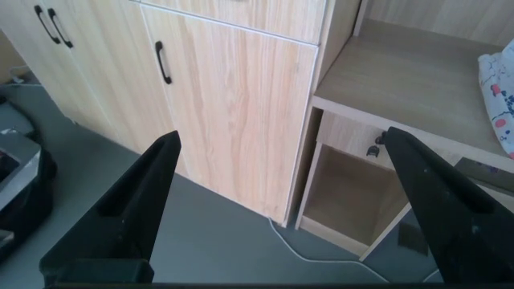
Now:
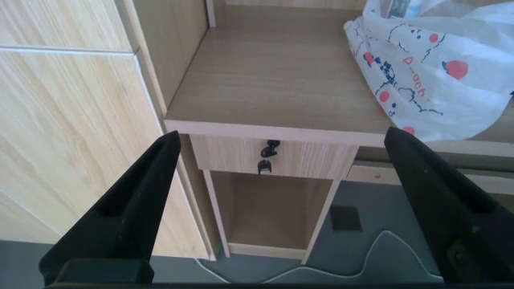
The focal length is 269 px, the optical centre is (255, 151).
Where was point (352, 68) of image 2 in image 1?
[473, 95]
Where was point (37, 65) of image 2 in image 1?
[251, 40]
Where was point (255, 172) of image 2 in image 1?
[362, 155]
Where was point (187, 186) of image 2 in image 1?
[299, 151]
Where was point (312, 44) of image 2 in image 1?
[440, 68]
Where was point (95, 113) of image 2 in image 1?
[267, 79]
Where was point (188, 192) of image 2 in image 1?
[298, 157]
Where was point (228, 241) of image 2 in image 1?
[303, 214]
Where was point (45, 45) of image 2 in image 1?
[264, 29]
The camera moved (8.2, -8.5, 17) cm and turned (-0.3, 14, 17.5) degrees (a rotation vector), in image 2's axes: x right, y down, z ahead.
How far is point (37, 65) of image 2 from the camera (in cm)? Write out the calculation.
Same point in image 1: (251, 40)
Lens distortion: small
With the camera's turn undone = (251, 40) rotated by (0.3, -14, -17.5) degrees = (149, 50)
Parallax in x = 149 − 37 = 112 px
Pixels from centre = 149 − 255 = -106 px
Depth = (focal length × move right − pixels from centre × move ahead) / parallax = (269 × 8.2 − (-106) × 17) / 112 = (2205.8 − (-1802)) / 112 = 4007.8 / 112 = 35.8 cm
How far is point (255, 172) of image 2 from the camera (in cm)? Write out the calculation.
Same point in image 1: (362, 155)
Lens distortion: small
With the camera's turn undone = (362, 155) rotated by (0.3, -14, -17.5) degrees = (289, 133)
Parallax in y = 133 − 172 = -39 px
Pixels from centre = 133 − 151 = -18 px
Depth = (focal length × move down − pixels from centre × move ahead) / parallax = (269 × (-8.5) − (-18) × 17) / (-39) = (-2286.5 − (-306)) / (-39) = -1980.5 / (-39) = 50.8 cm
